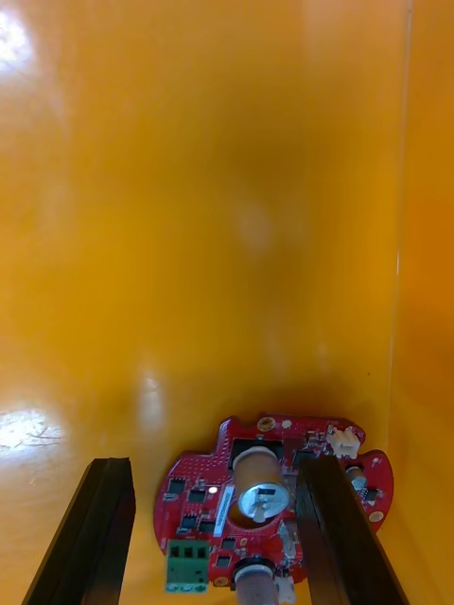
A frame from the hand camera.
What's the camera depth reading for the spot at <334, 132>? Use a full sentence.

From where the picture was taken, the spot at <334, 132> is about 9.8 centimetres away.

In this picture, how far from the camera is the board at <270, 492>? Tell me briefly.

The board at <270, 492> sits 11.1 centimetres from the camera.

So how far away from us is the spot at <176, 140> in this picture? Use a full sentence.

The spot at <176, 140> appears at a camera distance of 8.9 centimetres.

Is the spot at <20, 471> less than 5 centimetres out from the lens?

no

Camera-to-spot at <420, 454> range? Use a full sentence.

From where the picture was taken, the spot at <420, 454> is about 13.4 centimetres away.

